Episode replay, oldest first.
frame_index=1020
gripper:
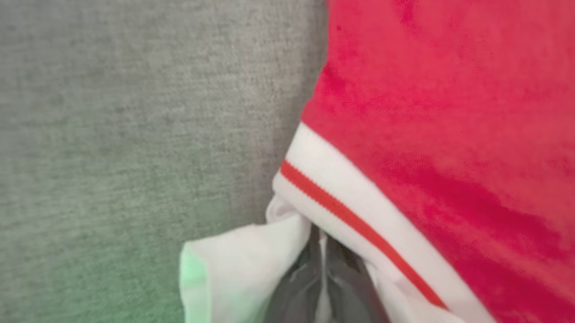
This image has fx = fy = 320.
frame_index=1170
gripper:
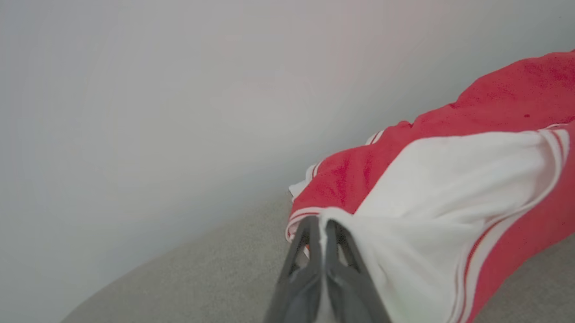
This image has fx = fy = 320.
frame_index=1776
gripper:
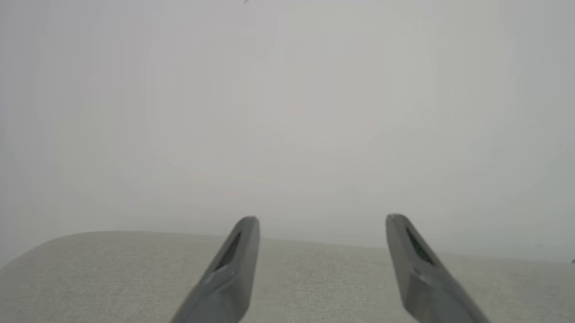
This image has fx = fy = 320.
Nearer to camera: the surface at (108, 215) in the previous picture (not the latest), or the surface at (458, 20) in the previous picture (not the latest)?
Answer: the surface at (458, 20) in the previous picture (not the latest)
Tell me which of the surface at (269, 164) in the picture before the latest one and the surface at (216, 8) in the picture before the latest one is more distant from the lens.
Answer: the surface at (269, 164) in the picture before the latest one
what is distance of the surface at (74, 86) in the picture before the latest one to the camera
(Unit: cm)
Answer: 35.3 cm
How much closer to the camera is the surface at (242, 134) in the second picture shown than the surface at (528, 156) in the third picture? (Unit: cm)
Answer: 15.9 cm
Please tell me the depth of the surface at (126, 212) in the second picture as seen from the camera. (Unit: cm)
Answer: 46.6 cm
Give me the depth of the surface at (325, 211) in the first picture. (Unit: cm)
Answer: 8.2 cm
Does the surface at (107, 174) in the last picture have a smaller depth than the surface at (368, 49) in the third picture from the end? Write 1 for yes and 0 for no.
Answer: 0
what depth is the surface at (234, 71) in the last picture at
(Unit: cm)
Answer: 54.0 cm
